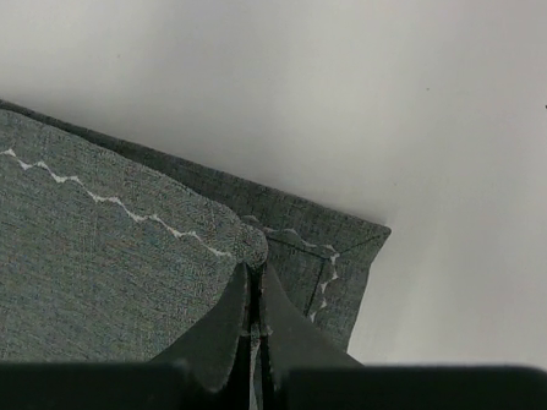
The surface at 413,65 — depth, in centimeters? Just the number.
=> 26.1
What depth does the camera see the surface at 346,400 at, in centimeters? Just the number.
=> 4.0
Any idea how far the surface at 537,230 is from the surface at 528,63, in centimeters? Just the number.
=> 9.3
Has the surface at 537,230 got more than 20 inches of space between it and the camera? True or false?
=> false
